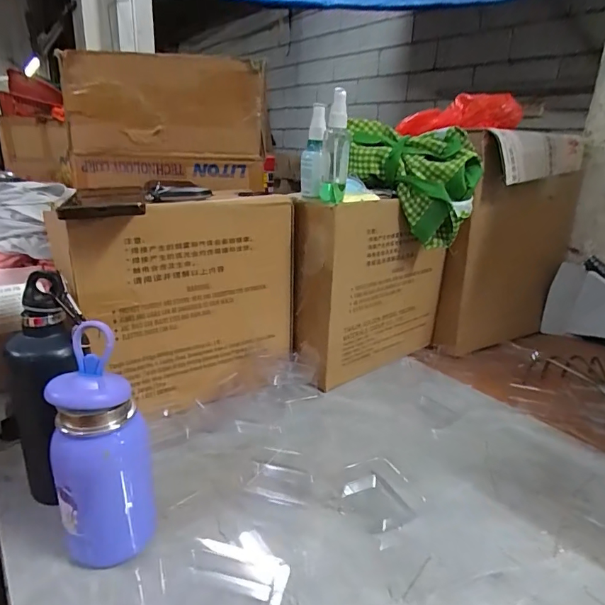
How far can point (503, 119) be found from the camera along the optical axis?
2.426 feet

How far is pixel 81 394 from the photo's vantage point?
335 millimetres

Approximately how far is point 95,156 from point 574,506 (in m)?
0.85

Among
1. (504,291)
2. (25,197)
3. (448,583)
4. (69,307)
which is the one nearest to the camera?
(448,583)

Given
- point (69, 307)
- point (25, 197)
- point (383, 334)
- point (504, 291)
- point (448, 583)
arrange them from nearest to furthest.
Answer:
1. point (448, 583)
2. point (69, 307)
3. point (25, 197)
4. point (383, 334)
5. point (504, 291)

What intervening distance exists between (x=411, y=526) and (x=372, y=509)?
40mm

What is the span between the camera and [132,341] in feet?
1.80

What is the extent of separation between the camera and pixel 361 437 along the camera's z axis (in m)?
0.57

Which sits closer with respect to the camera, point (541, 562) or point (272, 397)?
point (541, 562)

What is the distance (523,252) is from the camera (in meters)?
0.87

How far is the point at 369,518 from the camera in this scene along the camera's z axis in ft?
1.45

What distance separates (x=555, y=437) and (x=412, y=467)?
221 millimetres

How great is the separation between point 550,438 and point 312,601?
0.39 metres

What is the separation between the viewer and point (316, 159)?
616mm

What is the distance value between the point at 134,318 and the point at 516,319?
0.73 metres

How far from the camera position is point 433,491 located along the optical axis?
0.48m

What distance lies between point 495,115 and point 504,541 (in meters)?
0.63

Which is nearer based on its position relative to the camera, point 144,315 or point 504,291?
point 144,315

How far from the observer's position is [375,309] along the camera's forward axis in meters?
0.69

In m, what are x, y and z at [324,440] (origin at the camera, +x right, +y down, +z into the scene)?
(0.027, 0.170, 0.553)

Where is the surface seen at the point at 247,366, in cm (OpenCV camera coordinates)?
(-7.9, 9.2, 64.4)

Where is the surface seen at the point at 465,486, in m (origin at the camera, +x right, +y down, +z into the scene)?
(0.179, 0.201, 0.491)
